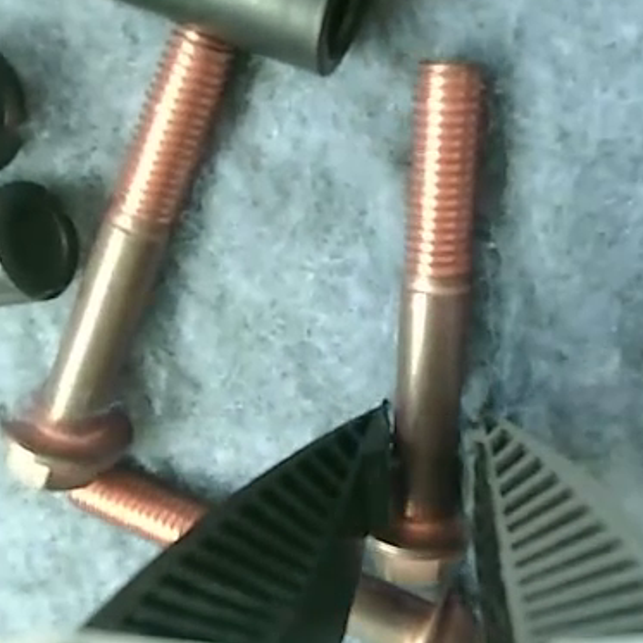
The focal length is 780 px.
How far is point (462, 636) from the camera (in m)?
0.124
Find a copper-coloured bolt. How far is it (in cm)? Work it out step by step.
Location: (423, 545)
Endpoints: (415, 582), (465, 62)
Size in the image = √((465 - 415)² + (582 - 62)²) = 522 px
Real size ≈ 7.3 cm
Distance from the camera = focal length × real size / size in the image = 780 × 7.3 / 522 = 10.9 cm
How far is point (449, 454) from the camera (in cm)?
11.3
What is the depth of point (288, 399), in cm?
12.4
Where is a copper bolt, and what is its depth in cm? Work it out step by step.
Location: (69, 435)
Endpoints: (40, 487), (230, 58)
Size in the image = √((230 - 40)² + (487 - 58)²) = 469 px
Real size ≈ 7.1 cm
Distance from the camera = focal length × real size / size in the image = 780 × 7.1 / 469 = 11.8 cm
